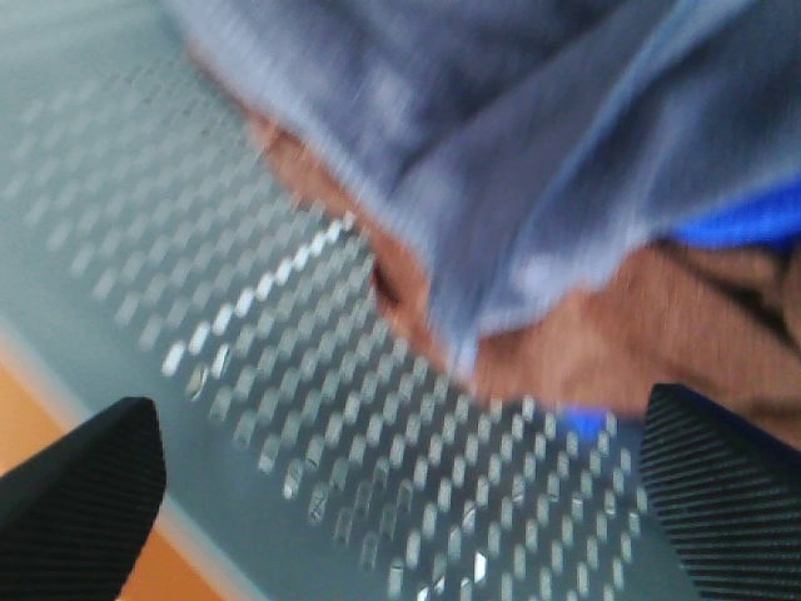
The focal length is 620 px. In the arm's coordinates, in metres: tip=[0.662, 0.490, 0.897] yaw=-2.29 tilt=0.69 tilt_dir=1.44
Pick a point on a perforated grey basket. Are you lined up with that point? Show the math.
Perforated grey basket: pixel (313, 413)
Going straight down, the gripper lands at: (488, 322)
Offset right in the picture ≈ -0.059 m
Offset up in the picture ≈ -0.082 m
Picture right, in the arm's axes = (cos(yaw), sin(yaw)) = (cos(-2.29), sin(-2.29)) = (-0.659, -0.752)
Picture up, in the arm's axes = (-sin(yaw), cos(yaw)) = (0.752, -0.659)
Move = offset right * picture right + offset up * picture up = -0.059 * (-0.659, -0.752) + (-0.082) * (0.752, -0.659) = (-0.023, 0.098) m
New position = tip + move = (0.662, 0.490) + (-0.023, 0.098) = (0.639, 0.588) m
Length of the move = sqrt((-0.023)^2 + 0.098^2) = 0.101 m
Lined up (within 0.02 m)? 0.101 >= 0.02, so no
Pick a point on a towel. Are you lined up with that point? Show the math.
Towel: pixel (501, 150)
Going straight down, the gripper lands at: (488, 322)
Offset right in the picture ≈ -0.018 m, after correcting for the viewing angle (in raw pixels, the point is right of the landing spot)
Offset up in the picture ≈ 0.022 m
Picture right, in the arm's axes = (cos(yaw), sin(yaw)) = (cos(-2.29), sin(-2.29)) = (-0.659, -0.752)
Picture up, in the arm's axes = (-sin(yaw), cos(yaw)) = (0.752, -0.659)
Move = offset right * picture right + offset up * picture up = -0.018 * (-0.659, -0.752) + 0.022 * (0.752, -0.659) = (0.028, -0.001) m
New position = tip + move = (0.662, 0.490) + (0.028, -0.001) = (0.690, 0.489) m
Length of the move = sqrt(0.028^2 + (-0.001)^2) = 0.028 m
Lined up (within 0.02 m)? 0.028 >= 0.02, so no
